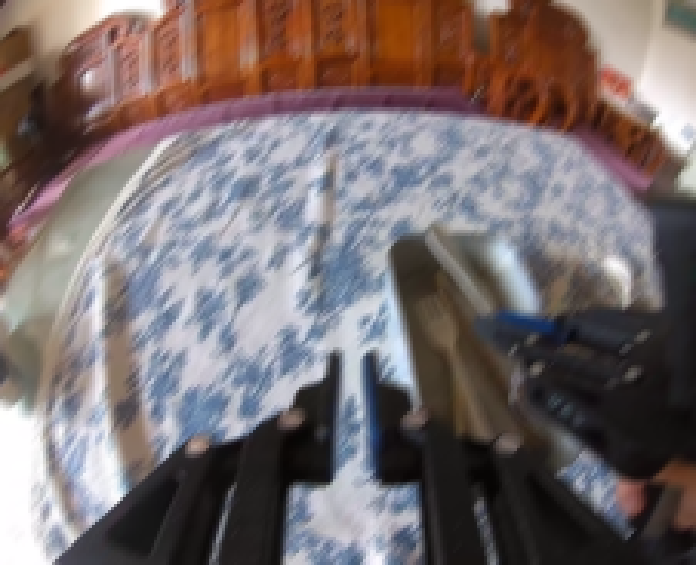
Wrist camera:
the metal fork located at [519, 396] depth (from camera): 4.5 in.
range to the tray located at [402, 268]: 10.6 in.
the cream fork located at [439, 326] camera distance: 10.1 in.
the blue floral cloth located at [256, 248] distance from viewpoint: 12.5 in.
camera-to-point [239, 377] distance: 9.0 in.
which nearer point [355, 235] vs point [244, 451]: Point [244, 451].
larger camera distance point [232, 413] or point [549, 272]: Point [549, 272].
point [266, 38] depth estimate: 34.4 in.
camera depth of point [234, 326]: 10.2 in.
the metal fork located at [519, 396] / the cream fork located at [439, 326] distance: 5.6 in.
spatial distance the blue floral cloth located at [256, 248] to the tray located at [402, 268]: 6.3 in.
